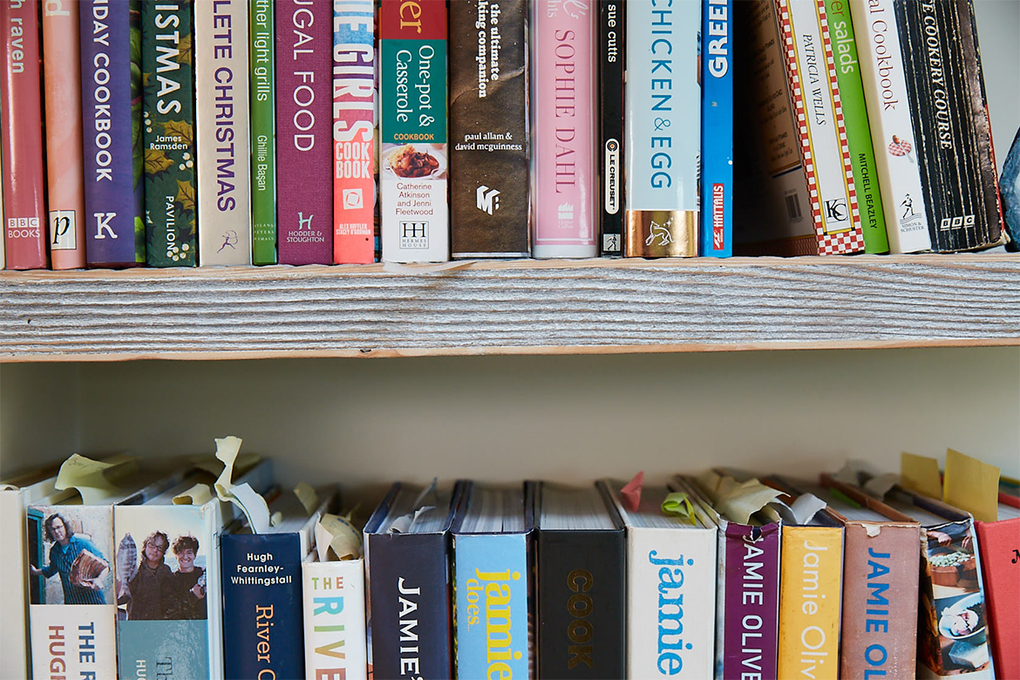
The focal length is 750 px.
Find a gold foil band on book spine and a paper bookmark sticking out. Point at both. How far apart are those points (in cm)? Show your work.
Gold foil band on book spine: pixel (661, 234), depth ≈ 38.7 cm
Paper bookmark sticking out: pixel (240, 491), depth ≈ 42.4 cm
Difference across the image ≈ 27.0 cm
Depth difference = 42.4 - 38.7 = 3.7 cm
Distance = sqrt(difference across the image^2 + depth difference^2) = sqrt(27.0^2 + 3.7^2) = 27.3 cm
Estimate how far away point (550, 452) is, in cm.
54.5
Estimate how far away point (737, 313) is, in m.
0.382
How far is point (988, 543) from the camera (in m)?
0.423
